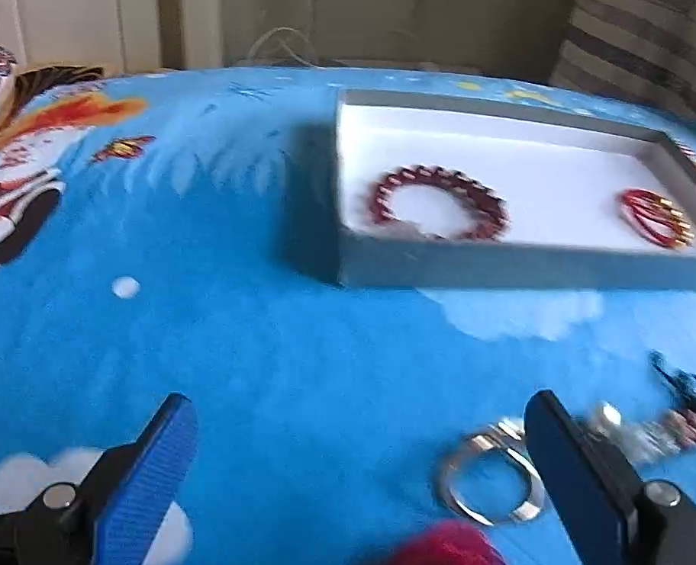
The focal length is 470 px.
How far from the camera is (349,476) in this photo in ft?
0.53

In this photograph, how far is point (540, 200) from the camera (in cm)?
28.9

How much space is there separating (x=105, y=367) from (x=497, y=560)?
0.562ft

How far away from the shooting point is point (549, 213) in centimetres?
27.9

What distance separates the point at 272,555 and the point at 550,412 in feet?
0.34

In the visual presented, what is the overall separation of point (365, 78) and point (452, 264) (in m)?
0.27

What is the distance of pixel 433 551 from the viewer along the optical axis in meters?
0.13

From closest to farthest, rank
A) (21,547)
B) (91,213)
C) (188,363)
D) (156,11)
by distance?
1. (21,547)
2. (188,363)
3. (91,213)
4. (156,11)

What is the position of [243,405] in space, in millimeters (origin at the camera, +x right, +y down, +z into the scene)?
(-42, 48, 179)

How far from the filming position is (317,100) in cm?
36.4

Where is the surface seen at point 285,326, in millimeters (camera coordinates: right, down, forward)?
(-28, 20, 208)

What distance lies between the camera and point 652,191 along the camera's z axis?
0.32 m

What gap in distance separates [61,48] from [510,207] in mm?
938

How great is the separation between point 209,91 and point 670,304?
1.235ft

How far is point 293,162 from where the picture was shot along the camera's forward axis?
303 millimetres

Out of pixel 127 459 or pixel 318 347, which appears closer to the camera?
pixel 127 459

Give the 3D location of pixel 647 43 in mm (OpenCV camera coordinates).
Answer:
(452, -362, 540)

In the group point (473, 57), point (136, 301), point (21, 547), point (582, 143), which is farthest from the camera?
point (473, 57)

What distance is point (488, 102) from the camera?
0.33 m

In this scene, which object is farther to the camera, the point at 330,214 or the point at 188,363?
the point at 330,214

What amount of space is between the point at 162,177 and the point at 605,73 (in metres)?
0.65

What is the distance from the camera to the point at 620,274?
8.80 inches
